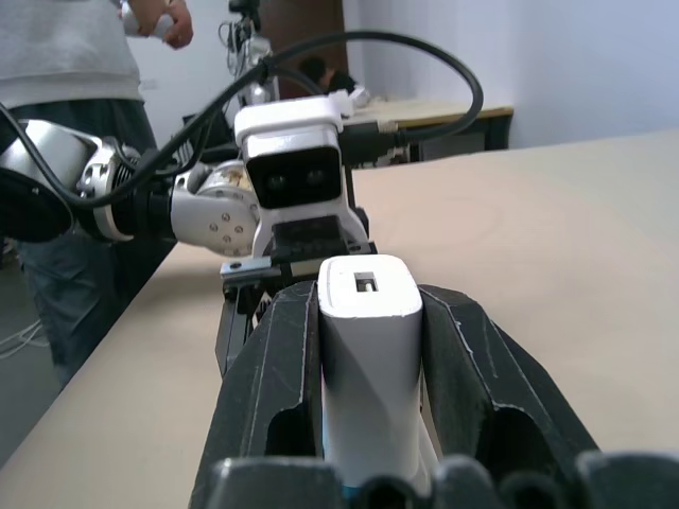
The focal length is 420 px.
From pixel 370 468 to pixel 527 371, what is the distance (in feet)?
0.174

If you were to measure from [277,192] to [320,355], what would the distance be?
0.120m

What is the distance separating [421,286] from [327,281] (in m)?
0.022

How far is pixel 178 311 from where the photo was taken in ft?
1.018

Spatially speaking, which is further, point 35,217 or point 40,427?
point 35,217

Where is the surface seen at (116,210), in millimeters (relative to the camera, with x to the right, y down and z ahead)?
(-156, -31, 298)

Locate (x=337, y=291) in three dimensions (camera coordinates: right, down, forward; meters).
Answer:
(0.001, 0.008, 0.091)

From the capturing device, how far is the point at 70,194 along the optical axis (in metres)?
0.260

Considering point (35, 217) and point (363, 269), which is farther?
point (35, 217)

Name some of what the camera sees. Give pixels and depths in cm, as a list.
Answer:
- white charger [368, 355]: 8.6 cm

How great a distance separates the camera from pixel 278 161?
0.593 ft

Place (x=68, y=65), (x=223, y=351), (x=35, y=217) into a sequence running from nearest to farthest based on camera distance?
(x=223, y=351) < (x=35, y=217) < (x=68, y=65)

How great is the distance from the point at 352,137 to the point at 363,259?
10.8 centimetres

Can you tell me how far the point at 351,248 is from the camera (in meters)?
0.212

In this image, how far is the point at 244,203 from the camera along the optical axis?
0.294m

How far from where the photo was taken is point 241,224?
29.9 centimetres

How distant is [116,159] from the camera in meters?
0.298

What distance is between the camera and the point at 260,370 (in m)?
0.063
